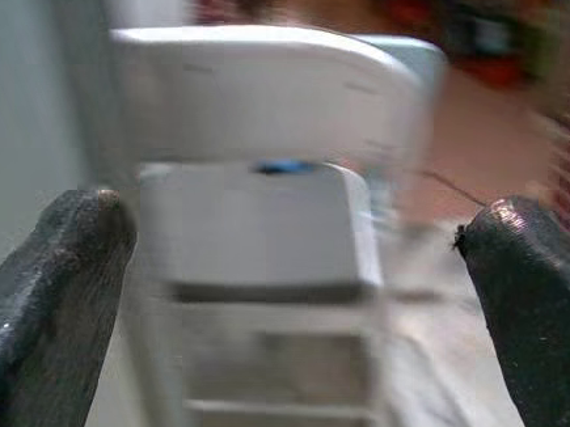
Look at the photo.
Question: From this vantage point, how far off is the spot at column 50, row 168, in centimetres?
Answer: 29.2 cm or so.

Question: how far between the spot at column 376, row 121 and the spot at column 50, row 168
I need it in centimetres.
Answer: Straight line: 34.5 cm.

Question: Measure how far the spot at column 33, row 263 and the spot at column 243, row 153 are from each other. I need it in centimetres.
Answer: That's roughly 51.4 cm.

Question: What's the distance to the spot at column 33, row 263 from the camera position, in centimetres?
Answer: It's about 7.0 cm away.

Question: What's the camera depth reading for the spot at column 243, row 153, in centimetres?
Answer: 57.9 cm.

Question: which one closer to camera, the spot at column 376, row 121 or the spot at column 475, row 254?
Answer: The spot at column 475, row 254 is closer.

Question: Estimate how far the spot at column 475, row 254 lies from the spot at column 433, row 402 in the physical scene. I need it in centimetres.
Answer: That's roughly 97.7 cm.

Question: What's the depth of the spot at column 433, row 402 in this frame, in centimetres?
Answer: The camera is 98.2 cm from the spot at column 433, row 402.

